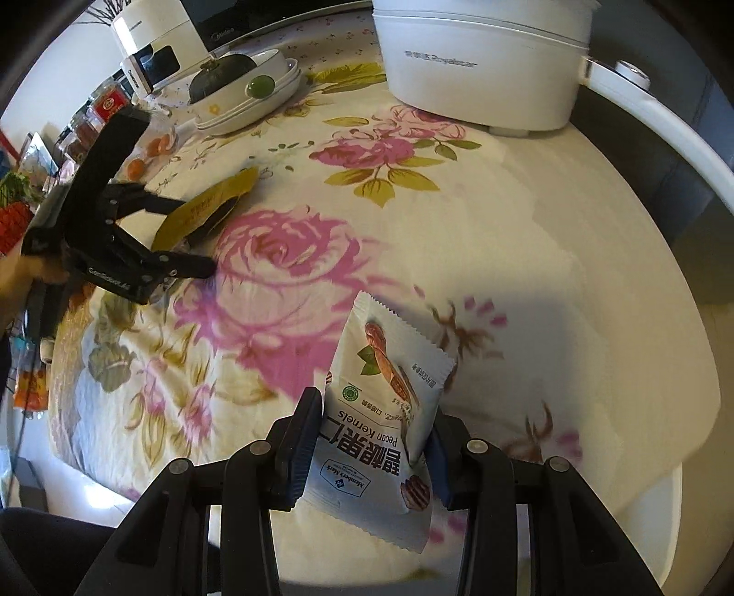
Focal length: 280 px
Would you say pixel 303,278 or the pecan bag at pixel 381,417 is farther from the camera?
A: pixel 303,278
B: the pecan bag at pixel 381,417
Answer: A
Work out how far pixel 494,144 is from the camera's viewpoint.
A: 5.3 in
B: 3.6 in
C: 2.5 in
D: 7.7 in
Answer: D
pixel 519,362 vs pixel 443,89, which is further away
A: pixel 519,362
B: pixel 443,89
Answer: B
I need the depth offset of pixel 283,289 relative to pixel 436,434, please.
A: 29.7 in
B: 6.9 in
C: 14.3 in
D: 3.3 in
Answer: D
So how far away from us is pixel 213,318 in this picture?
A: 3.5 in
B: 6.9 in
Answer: B
